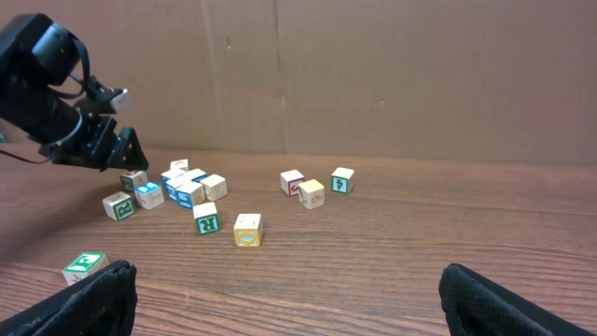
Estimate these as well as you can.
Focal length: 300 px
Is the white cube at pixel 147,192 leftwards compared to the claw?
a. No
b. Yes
b
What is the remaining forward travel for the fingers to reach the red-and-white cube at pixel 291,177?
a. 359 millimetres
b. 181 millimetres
a
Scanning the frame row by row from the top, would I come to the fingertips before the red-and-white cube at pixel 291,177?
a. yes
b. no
b
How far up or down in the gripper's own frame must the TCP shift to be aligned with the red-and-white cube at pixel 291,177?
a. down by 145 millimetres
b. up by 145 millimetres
a
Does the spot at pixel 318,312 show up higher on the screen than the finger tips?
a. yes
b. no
b
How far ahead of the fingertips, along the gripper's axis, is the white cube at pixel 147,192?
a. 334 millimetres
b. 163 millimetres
a
